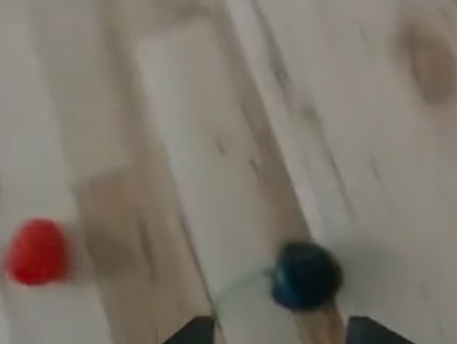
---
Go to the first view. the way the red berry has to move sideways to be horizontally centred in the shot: right.
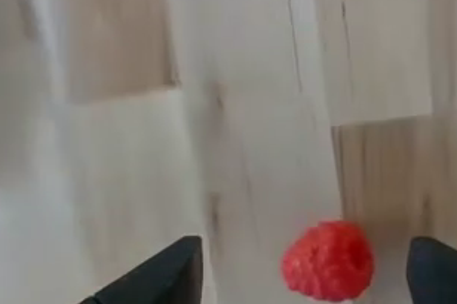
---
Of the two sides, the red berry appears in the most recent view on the right.
